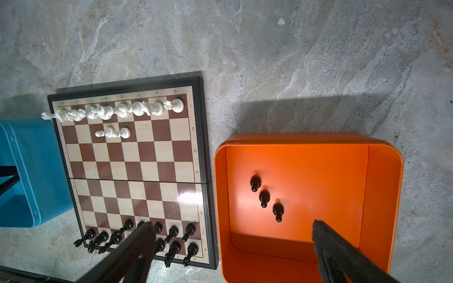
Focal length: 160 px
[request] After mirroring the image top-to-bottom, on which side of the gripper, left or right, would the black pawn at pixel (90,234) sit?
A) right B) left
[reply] B
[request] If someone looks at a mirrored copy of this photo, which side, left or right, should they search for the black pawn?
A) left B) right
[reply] B
